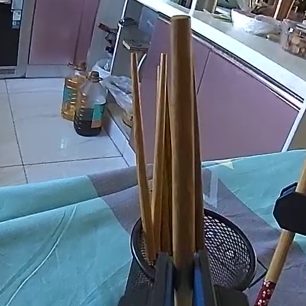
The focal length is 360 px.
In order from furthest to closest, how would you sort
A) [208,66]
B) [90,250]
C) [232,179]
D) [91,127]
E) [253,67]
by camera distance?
1. [91,127]
2. [208,66]
3. [253,67]
4. [232,179]
5. [90,250]

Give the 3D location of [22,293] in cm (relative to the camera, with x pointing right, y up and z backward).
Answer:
(-11.1, -11.5, -26.8)

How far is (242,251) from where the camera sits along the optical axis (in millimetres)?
245

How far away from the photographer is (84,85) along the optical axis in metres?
1.839

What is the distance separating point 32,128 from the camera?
188.0cm

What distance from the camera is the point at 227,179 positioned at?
0.483 m

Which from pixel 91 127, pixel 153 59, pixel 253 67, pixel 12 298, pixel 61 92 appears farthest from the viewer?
pixel 61 92

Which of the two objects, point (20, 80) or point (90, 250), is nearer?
point (90, 250)

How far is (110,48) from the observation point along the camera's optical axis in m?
1.883

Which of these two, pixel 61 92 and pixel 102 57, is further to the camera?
pixel 61 92

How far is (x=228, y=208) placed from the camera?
1.413 feet

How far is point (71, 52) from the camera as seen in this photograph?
244.0cm

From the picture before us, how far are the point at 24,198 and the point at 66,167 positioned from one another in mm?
1334

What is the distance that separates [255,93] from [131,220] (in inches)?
26.54

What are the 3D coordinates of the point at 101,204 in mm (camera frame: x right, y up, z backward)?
(-56, -55, -379)

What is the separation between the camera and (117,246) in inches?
13.31

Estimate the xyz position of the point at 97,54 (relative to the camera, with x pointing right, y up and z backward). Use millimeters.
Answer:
(-341, 593, -2093)

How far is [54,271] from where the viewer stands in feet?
0.970

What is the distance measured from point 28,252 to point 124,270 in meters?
0.090

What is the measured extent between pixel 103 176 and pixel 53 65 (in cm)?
222.0

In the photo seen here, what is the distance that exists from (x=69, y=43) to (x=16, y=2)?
50.1cm

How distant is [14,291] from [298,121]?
72.9 cm

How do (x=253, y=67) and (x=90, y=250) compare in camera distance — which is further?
(x=253, y=67)
